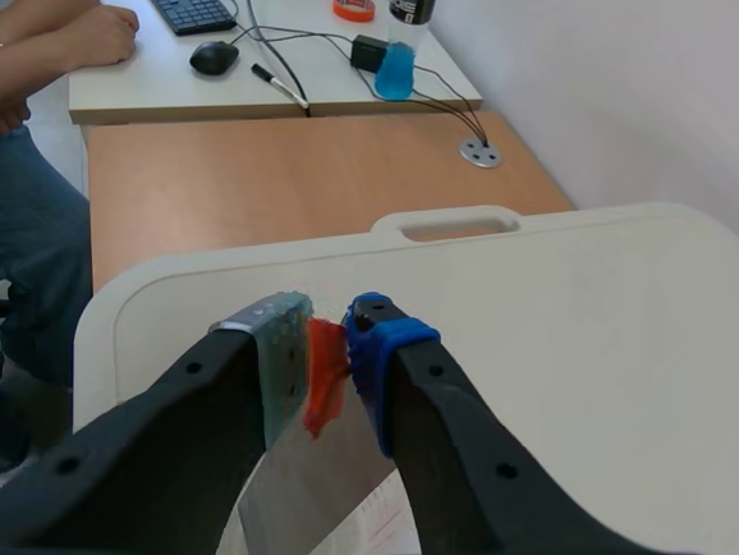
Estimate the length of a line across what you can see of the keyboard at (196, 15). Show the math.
True size ≈ 11.9 cm
Edge pixels: (163, 15), (232, 15)
Size in pixels = 232 - 163 = 69 px
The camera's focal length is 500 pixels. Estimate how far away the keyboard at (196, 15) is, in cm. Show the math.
Distance = focal length · true size / size in pixels = 500 · 11.9 / 69 = 86.2 cm
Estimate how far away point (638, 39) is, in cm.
64.8
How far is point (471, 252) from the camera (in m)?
0.373
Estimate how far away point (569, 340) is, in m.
0.344
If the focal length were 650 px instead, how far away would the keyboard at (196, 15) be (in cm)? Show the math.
Distance = focal length · true size / size in pixels = 650 · 11.9 / 69 = 112.1 cm
